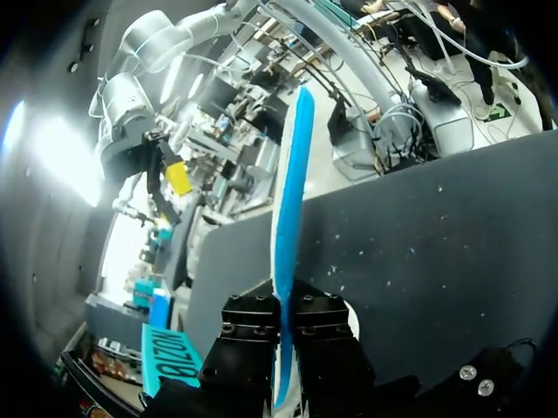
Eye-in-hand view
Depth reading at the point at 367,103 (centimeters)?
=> 132.4
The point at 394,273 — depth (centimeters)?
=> 13.7
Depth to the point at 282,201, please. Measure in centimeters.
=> 9.0
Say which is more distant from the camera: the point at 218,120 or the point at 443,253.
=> point at 218,120
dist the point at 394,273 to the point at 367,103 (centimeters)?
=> 171.8
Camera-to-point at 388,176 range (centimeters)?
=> 18.0
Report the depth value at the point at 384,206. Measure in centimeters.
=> 17.2
